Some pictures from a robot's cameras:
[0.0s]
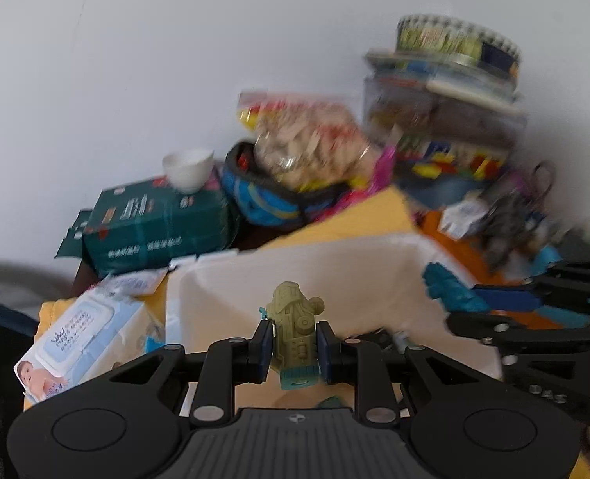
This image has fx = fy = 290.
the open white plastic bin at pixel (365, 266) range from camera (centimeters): 30.8
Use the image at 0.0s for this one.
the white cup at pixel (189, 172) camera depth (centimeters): 47.1
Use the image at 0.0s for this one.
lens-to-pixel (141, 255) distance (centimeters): 45.0
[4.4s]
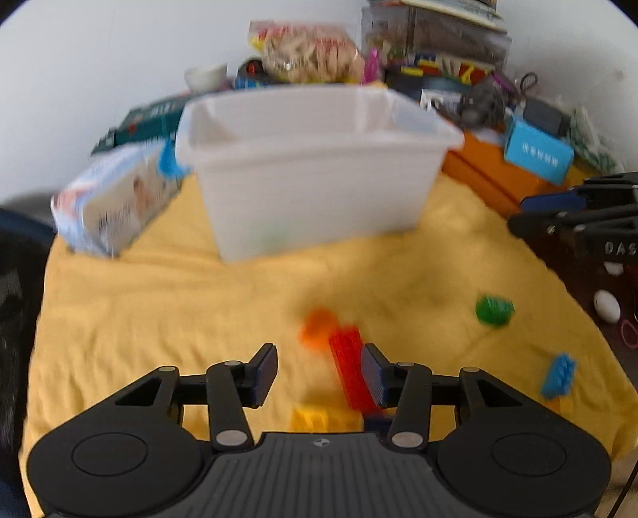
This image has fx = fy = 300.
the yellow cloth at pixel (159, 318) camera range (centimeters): 25.1
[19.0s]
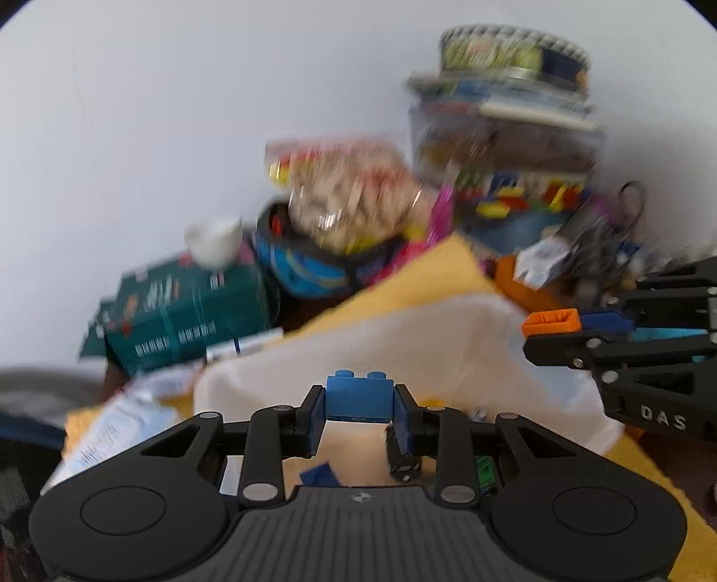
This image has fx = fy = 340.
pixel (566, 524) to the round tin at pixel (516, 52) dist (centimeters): 50.0
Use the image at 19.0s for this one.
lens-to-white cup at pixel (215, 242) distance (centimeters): 45.1
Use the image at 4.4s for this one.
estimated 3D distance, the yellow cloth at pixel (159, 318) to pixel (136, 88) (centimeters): 65.3
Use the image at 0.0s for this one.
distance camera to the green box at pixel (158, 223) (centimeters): 43.9
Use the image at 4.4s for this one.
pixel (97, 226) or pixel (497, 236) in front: pixel (97, 226)
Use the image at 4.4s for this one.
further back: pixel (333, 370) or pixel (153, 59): pixel (153, 59)
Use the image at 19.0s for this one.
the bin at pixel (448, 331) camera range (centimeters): 30.4
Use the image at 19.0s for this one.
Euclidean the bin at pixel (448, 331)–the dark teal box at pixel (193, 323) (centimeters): 34.8
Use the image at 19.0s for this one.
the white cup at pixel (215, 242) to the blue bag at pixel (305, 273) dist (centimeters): 14.3
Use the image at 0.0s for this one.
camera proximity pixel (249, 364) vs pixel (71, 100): pixel (249, 364)
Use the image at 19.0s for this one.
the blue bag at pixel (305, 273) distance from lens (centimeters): 48.7
